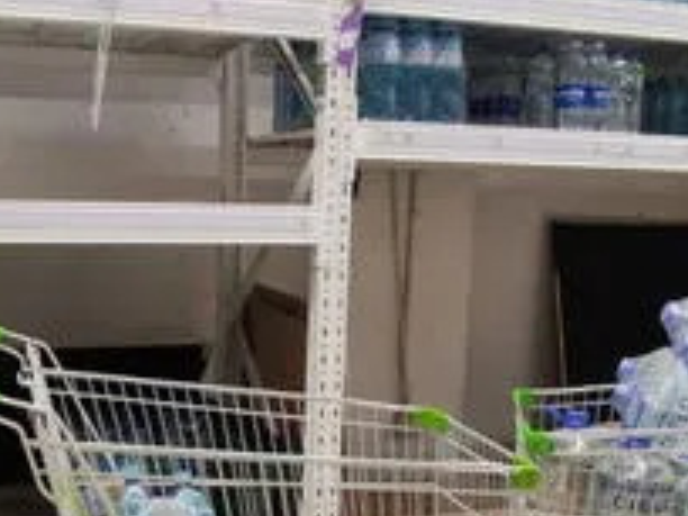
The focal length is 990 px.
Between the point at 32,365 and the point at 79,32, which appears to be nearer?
the point at 32,365

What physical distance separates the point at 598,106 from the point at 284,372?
125 cm

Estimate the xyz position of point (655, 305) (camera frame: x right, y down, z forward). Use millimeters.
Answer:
(1254, 207, 4214)

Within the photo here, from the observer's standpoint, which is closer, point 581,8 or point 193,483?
point 193,483

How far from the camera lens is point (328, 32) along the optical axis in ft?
8.21

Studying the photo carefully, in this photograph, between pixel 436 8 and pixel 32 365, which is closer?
pixel 32 365

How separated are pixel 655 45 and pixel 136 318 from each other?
2041 mm

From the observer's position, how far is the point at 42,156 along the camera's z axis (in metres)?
3.34

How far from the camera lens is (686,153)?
9.94 ft

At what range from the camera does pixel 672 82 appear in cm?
368

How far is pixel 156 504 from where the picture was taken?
1.68 metres

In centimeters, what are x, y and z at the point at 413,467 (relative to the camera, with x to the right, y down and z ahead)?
(10, 33, 156)

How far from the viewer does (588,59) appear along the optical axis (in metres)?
3.18

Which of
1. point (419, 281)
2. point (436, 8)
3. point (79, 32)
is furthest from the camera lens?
point (419, 281)

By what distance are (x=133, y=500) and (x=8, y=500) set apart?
1.89 metres

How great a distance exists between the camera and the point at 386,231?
12.5ft

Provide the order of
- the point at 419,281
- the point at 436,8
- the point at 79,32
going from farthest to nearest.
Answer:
the point at 419,281 → the point at 79,32 → the point at 436,8

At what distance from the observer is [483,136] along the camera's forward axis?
2.71m

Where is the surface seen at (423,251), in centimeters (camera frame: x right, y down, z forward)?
(29, -2, 388)

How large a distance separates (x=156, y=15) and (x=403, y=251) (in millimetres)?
1734

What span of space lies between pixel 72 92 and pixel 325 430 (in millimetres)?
1551

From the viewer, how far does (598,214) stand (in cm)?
425

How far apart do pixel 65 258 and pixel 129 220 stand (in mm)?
1223
